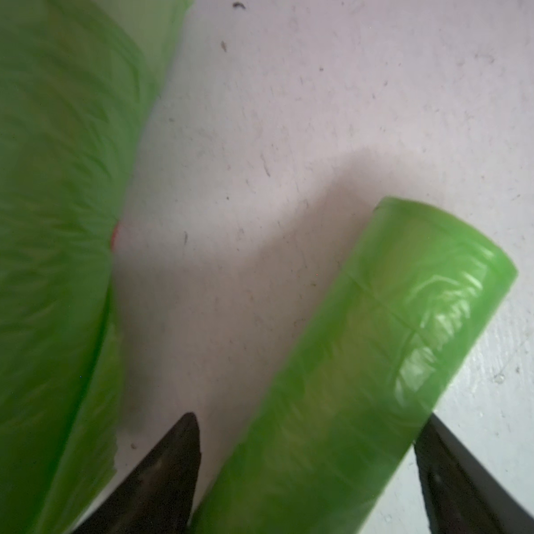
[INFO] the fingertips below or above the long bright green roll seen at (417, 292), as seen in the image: below
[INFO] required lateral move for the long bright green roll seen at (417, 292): right
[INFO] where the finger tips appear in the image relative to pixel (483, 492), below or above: above
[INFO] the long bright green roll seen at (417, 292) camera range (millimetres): 70
